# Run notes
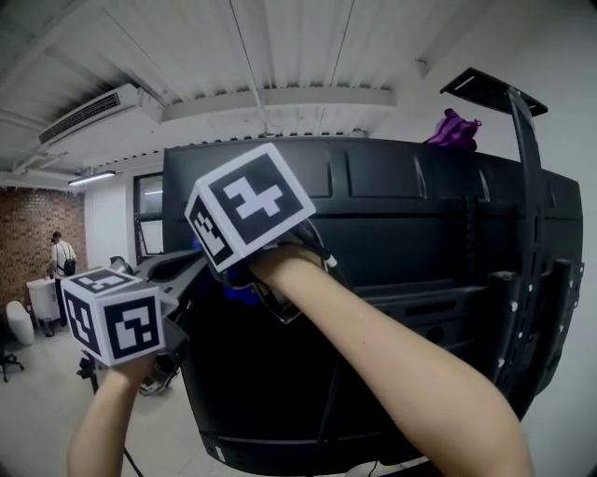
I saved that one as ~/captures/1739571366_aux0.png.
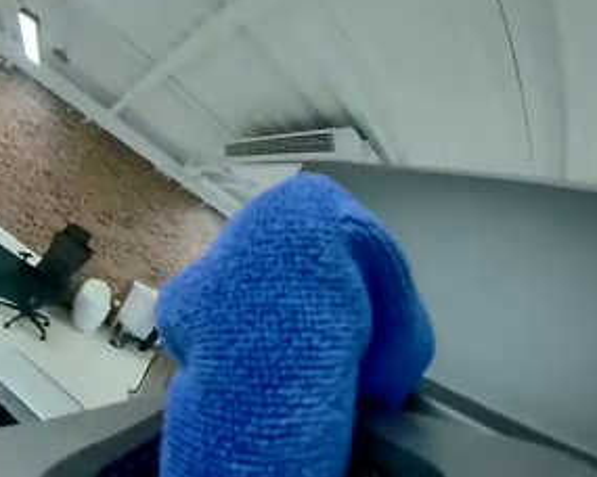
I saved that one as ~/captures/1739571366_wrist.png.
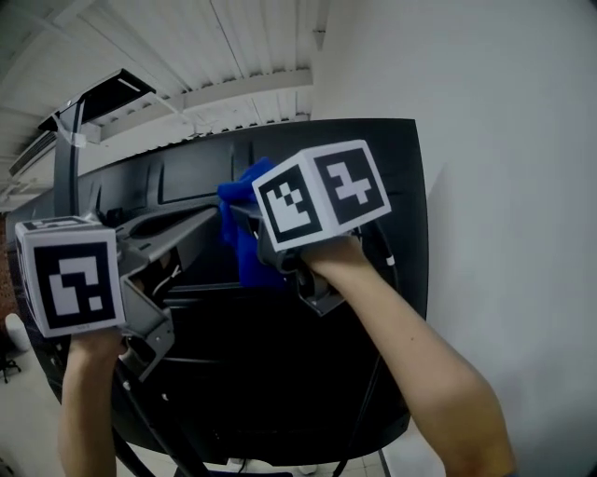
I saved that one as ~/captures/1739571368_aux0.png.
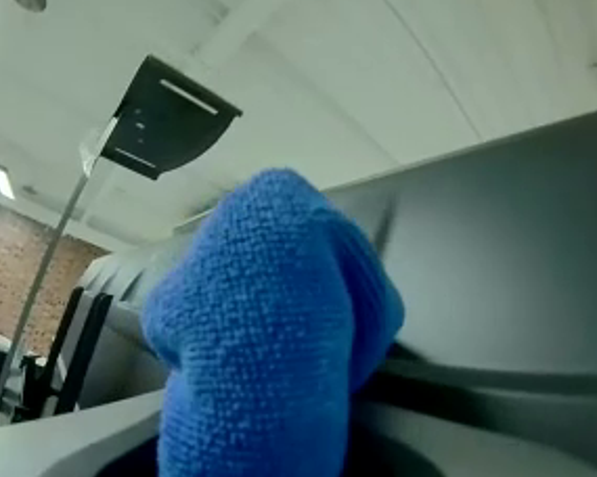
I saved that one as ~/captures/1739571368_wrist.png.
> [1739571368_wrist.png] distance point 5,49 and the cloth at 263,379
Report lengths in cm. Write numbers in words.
two hundred fifty-seven centimetres
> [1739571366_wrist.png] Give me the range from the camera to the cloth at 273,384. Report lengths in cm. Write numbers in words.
six centimetres
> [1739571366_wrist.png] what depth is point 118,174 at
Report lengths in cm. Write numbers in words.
three hundred thirty-nine centimetres
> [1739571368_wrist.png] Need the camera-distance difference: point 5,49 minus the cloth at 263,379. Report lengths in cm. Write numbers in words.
one hundred twenty-four centimetres
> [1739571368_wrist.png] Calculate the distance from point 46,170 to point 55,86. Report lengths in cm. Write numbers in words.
one hundred sixty-eight centimetres
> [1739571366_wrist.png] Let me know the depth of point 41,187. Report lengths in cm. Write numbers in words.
two hundred seventy-eight centimetres
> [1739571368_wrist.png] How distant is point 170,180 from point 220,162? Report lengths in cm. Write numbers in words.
seventy-four centimetres
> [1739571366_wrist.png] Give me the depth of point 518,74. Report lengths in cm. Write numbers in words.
one hundred eleven centimetres
